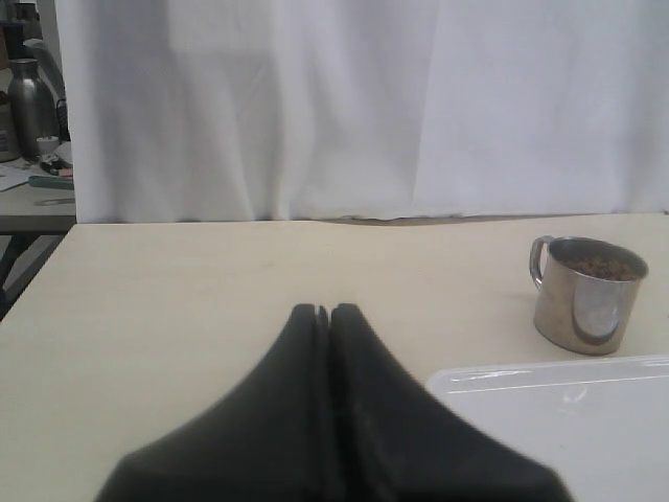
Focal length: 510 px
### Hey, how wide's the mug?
About 0.096 metres.

